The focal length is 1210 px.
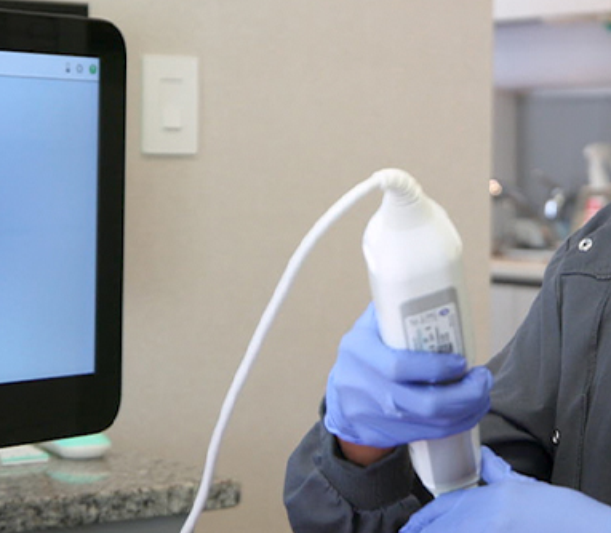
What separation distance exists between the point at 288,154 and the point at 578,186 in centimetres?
282

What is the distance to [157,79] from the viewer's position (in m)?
1.66

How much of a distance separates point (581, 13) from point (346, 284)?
102 inches

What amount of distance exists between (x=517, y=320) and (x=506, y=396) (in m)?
2.73

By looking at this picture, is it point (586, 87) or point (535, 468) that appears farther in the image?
point (586, 87)

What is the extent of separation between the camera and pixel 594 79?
4257 millimetres

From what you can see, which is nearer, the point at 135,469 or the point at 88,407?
the point at 88,407

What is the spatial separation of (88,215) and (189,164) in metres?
0.70

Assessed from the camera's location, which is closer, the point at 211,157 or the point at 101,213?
the point at 101,213

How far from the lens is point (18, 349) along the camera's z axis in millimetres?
963

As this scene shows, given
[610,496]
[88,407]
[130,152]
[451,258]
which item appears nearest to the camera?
[451,258]

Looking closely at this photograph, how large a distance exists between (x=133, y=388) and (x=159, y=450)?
96 mm

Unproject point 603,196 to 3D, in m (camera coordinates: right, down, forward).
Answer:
(1.04, -0.25, 4.22)

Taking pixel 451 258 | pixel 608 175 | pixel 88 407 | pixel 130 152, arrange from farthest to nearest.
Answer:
pixel 608 175 > pixel 130 152 > pixel 88 407 > pixel 451 258

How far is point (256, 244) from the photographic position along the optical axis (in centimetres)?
174

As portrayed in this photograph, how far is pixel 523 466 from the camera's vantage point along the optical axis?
1260mm

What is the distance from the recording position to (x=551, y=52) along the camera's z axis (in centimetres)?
429

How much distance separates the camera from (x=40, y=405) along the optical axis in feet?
3.20

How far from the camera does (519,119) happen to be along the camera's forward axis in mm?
4532

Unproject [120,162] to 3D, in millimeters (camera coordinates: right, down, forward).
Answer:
(-157, -88, 1020)

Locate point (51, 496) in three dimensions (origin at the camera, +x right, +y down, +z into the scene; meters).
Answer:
(-0.24, 0.22, 1.16)

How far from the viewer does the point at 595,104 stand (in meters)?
4.35

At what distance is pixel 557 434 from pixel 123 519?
0.45m
